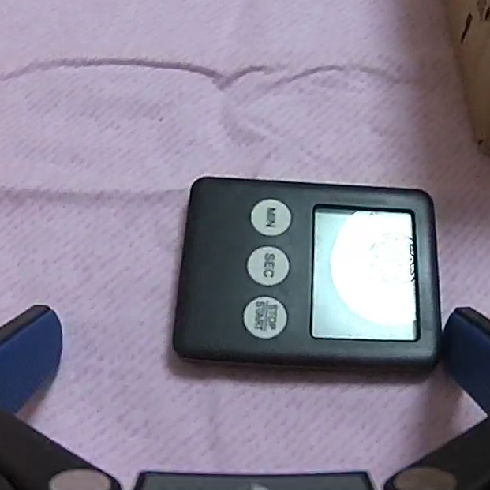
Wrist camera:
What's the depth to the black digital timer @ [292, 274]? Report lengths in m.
0.152m
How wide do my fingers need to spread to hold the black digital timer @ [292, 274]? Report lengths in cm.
6.9cm
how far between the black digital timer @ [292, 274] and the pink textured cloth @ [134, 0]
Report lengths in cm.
12.5cm
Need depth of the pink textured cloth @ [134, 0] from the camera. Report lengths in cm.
21.4cm
